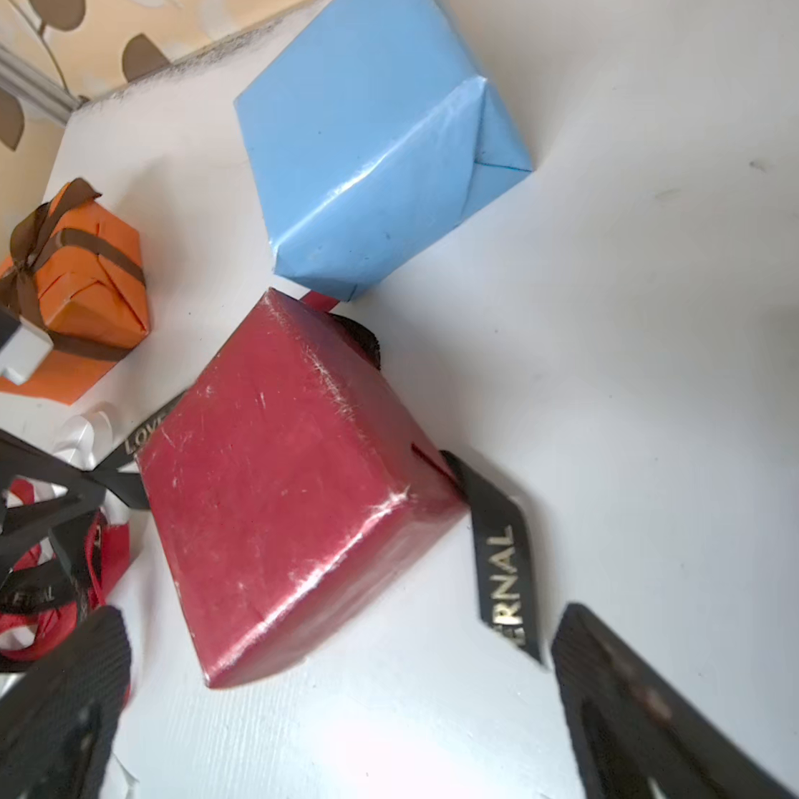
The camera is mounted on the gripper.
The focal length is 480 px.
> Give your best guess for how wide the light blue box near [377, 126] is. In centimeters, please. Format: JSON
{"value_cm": 12.6}
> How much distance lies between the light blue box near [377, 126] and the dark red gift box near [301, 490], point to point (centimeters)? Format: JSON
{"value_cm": 17.0}
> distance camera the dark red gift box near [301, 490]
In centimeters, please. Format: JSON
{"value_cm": 21.3}
